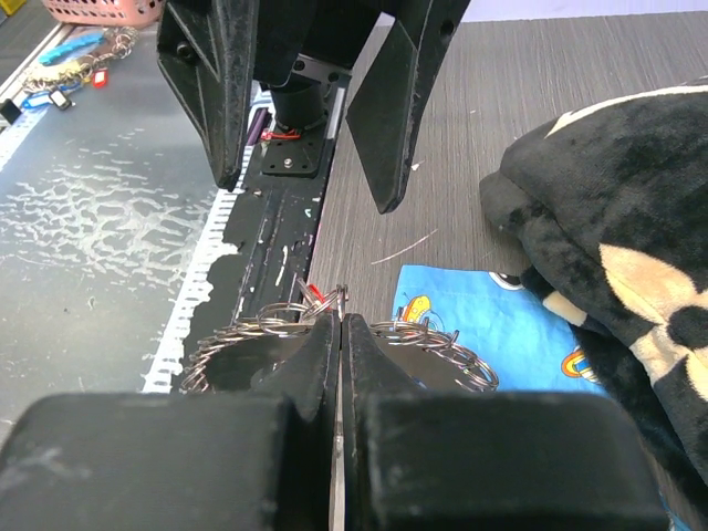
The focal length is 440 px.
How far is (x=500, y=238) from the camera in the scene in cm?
44.2

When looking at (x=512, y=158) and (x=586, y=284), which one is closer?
(x=586, y=284)

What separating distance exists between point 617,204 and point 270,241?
0.323 meters

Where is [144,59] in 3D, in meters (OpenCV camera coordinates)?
(-0.338, -0.350, 0.713)

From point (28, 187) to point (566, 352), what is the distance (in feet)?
2.178

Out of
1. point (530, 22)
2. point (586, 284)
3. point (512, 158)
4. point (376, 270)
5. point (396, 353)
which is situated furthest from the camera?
point (530, 22)

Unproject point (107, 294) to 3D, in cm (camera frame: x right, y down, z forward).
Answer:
(-25.4, 2.6, 45.6)

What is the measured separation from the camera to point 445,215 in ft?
1.533

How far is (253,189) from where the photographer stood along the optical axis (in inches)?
20.34

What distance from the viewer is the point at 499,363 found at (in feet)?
1.210

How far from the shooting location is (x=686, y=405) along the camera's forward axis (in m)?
0.246

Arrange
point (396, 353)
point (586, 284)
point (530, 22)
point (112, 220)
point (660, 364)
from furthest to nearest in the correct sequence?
point (530, 22) → point (112, 220) → point (586, 284) → point (660, 364) → point (396, 353)

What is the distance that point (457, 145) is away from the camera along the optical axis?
52.4 centimetres

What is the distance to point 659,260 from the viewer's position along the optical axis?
0.264 m

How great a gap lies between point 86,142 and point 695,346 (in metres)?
0.708

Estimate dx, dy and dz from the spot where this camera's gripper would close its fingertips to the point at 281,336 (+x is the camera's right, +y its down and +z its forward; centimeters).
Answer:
(-2.2, 0.6, 0.7)

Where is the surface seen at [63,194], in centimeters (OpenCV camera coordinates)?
(-36.4, -9.8, 55.1)

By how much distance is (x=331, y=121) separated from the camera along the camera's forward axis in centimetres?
57.2

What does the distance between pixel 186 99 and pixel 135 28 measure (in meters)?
0.760

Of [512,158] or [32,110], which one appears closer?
[512,158]

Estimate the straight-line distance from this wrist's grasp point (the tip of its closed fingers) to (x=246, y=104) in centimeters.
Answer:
8.3

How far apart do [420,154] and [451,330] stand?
236 mm

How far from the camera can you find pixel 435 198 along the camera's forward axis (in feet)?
1.581

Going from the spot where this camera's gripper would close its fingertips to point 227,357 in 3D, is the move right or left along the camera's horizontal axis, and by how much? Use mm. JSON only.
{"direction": "left", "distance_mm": 45}

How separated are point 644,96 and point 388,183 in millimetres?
234

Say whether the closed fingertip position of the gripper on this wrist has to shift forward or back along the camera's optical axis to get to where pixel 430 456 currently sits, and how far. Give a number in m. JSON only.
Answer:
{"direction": "back", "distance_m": 0.116}

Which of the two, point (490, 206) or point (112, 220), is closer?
point (490, 206)
